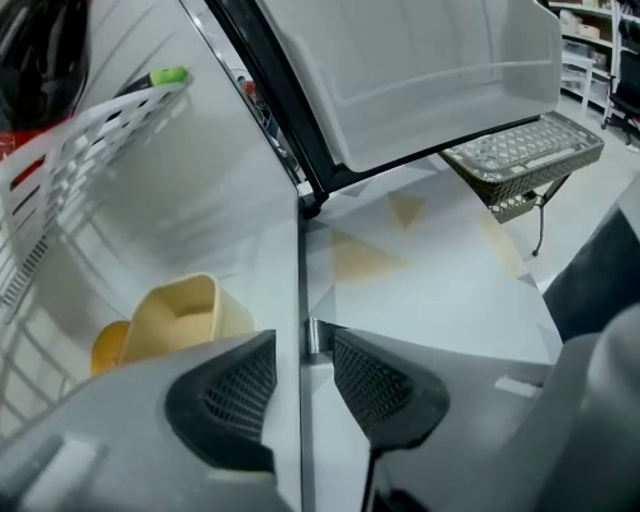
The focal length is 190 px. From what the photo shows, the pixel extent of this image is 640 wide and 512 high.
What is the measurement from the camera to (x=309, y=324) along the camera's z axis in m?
0.163

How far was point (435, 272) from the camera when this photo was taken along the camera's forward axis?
171mm

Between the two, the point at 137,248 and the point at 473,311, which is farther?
the point at 137,248

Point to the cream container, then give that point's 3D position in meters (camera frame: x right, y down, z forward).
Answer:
(177, 320), at (-0.136, 0.065, 0.154)

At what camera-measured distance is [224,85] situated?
0.424ft

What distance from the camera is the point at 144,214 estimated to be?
0.679 ft

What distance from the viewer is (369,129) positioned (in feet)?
0.489

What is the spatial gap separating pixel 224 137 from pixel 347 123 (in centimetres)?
13.0

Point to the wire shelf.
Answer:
[56, 170]

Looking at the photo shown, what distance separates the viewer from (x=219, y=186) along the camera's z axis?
0.212 m

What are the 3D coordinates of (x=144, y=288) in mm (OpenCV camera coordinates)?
(-226, 48, 193)

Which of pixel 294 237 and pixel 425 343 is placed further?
pixel 294 237

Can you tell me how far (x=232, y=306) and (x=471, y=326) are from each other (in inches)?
7.63

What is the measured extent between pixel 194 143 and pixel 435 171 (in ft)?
1.041

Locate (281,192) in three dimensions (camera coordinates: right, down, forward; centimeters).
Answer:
(-4.9, -8.1, 23.2)

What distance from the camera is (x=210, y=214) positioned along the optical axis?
0.792 feet

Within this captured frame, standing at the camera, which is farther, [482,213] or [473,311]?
[482,213]

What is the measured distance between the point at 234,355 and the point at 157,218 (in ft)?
0.857

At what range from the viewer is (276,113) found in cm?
15.8
